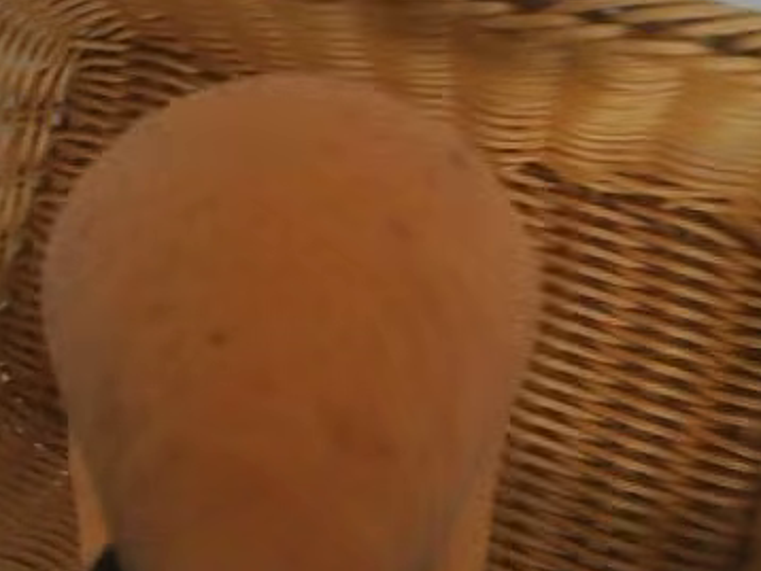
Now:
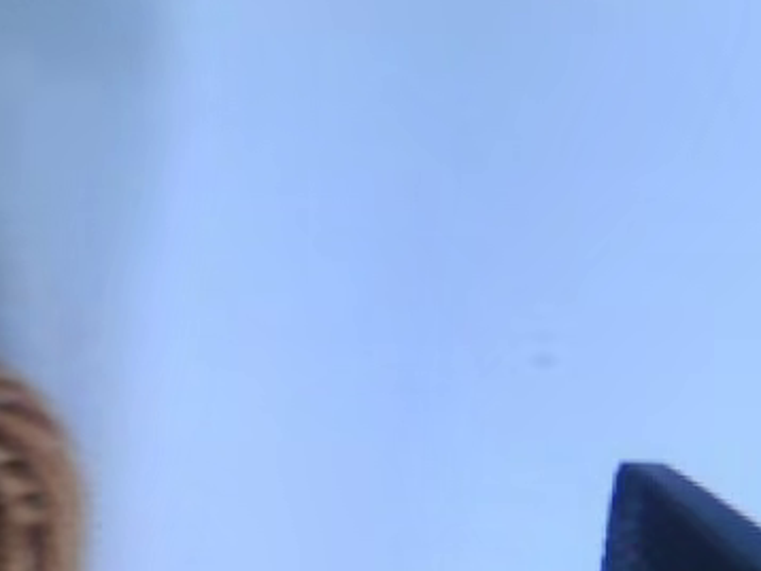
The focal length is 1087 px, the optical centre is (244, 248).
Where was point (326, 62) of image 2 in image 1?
out of view
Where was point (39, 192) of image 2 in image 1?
out of view
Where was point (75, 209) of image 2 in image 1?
out of view
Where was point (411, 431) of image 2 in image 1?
out of view
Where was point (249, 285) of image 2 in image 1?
out of view
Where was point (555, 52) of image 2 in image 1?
out of view
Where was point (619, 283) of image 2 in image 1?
out of view
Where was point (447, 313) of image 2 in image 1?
out of view
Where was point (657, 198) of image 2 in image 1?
out of view
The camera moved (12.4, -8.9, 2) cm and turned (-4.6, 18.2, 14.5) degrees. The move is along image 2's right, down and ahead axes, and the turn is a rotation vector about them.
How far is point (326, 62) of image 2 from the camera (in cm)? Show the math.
Same point in image 1: out of view, so can't triangulate
Depth by eye: about 28.5 cm
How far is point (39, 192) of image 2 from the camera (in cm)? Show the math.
Same point in image 1: out of view, so can't triangulate
Depth by eye: about 27.9 cm
